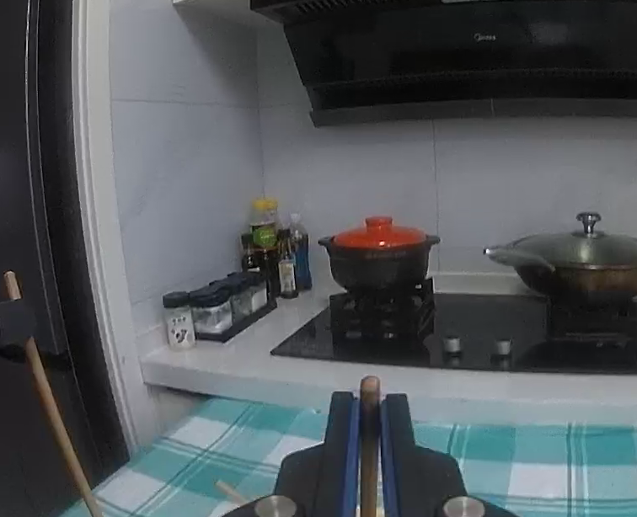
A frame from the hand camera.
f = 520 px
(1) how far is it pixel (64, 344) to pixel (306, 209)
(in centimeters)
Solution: around 71.5 centimeters
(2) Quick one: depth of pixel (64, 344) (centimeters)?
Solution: around 97.0 centimeters
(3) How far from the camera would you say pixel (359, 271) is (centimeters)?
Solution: around 100.1 centimeters
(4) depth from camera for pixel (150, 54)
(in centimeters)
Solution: around 95.2 centimeters
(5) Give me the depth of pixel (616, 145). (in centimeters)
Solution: around 104.1 centimeters
